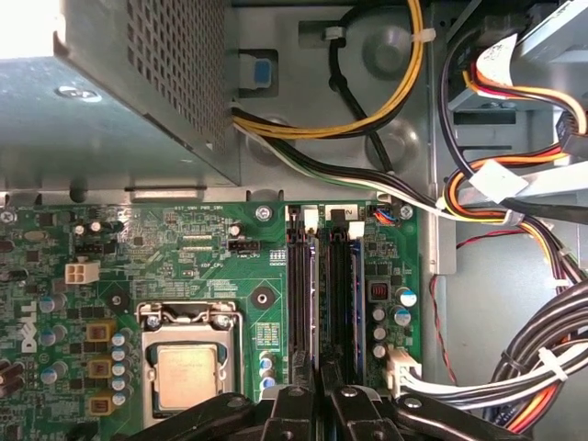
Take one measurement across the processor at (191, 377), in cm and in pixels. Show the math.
True span ≈ 3.0 cm
Opposite edges: (155, 377), (216, 377)
Apparent span = 216 - 155 = 61 px
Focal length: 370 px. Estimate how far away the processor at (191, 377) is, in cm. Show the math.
Distance = focal length · true span / apparent span = 370 · 3.0 / 61 = 18.2 cm
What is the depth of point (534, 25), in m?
0.121
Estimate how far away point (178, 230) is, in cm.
18.7
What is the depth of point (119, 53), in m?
0.061
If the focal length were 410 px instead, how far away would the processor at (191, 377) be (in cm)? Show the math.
Distance = focal length · true span / apparent span = 410 · 3.0 / 61 = 20.2 cm
